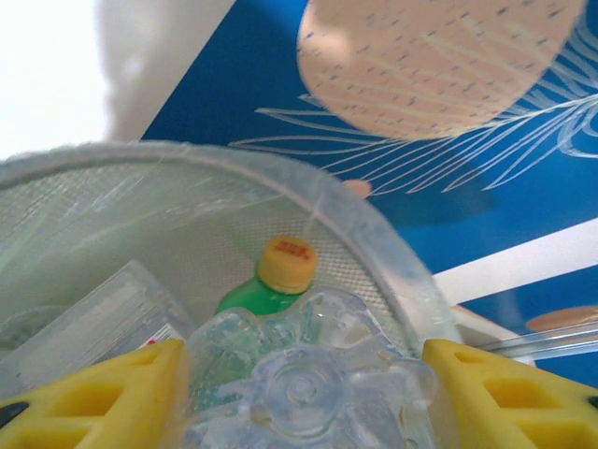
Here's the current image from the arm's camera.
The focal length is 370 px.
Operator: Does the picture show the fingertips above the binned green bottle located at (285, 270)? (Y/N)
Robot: N.
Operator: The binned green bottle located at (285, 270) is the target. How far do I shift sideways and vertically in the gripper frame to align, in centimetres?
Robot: Left by 1.0 centimetres, then down by 3.2 centimetres.
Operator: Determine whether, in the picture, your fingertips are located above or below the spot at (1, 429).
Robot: Above.
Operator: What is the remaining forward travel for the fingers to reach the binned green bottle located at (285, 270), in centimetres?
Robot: 9.2 centimetres.
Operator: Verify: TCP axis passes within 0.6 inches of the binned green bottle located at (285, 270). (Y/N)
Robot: N
